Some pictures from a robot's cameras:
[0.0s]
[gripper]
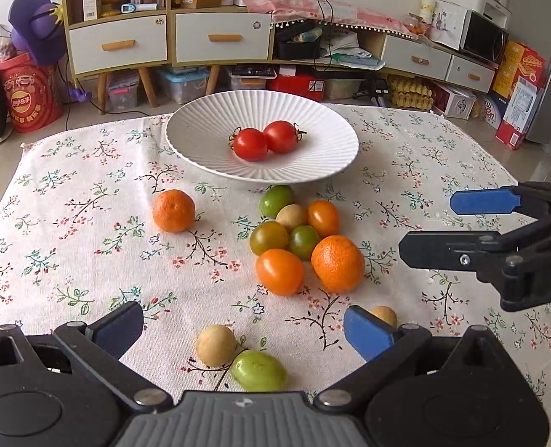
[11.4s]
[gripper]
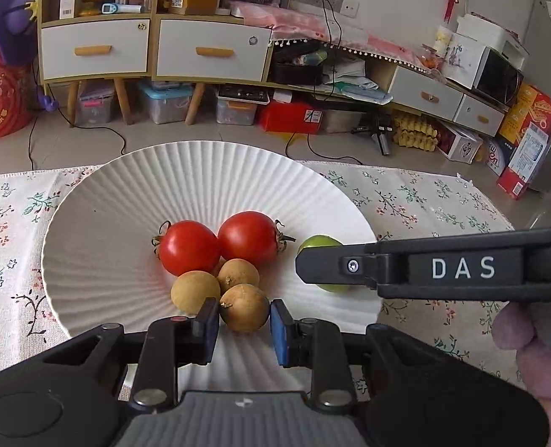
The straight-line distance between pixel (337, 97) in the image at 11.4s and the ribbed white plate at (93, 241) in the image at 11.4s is 44.5 inches.
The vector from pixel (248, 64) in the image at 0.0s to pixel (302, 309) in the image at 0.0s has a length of 46.1 inches.
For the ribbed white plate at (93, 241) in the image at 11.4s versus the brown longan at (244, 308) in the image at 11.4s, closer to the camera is the brown longan.
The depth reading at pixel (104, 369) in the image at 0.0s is 2.5 inches.
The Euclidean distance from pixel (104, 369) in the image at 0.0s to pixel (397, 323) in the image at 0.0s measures 8.3 inches.
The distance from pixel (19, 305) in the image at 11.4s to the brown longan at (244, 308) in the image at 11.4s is 5.7 inches.
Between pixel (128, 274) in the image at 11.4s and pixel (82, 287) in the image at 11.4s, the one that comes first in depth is pixel (82, 287) in the image at 11.4s.
